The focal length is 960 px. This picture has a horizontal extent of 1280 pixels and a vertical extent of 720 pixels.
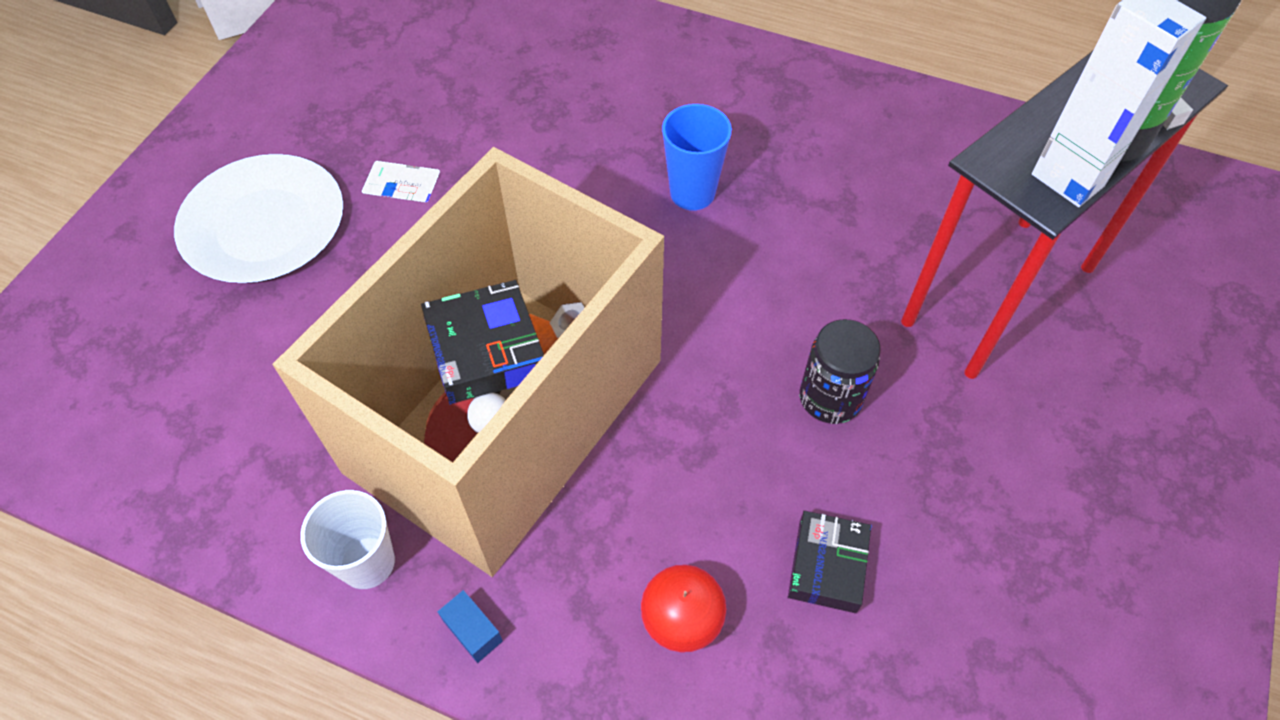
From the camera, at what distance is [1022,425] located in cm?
103.0

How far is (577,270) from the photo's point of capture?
1.001m

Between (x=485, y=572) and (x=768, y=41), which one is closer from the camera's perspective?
(x=485, y=572)

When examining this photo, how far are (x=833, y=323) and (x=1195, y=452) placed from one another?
415mm

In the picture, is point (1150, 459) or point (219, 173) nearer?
point (1150, 459)

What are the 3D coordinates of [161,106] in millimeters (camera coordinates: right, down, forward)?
(-1060, -562, 2133)

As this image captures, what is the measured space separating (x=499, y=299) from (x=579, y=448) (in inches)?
6.98

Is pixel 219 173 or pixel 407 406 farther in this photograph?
pixel 219 173

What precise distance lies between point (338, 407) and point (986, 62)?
189.1cm

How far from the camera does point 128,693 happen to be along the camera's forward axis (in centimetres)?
147.7

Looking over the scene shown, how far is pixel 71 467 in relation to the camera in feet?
3.305

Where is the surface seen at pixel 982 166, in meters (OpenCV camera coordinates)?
(0.305, -0.172, 0.857)

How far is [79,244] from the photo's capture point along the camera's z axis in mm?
1161

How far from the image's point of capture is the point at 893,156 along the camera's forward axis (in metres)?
1.232

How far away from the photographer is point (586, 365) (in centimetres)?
87.8

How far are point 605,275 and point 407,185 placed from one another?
0.372m

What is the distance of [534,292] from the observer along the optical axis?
1.099 m
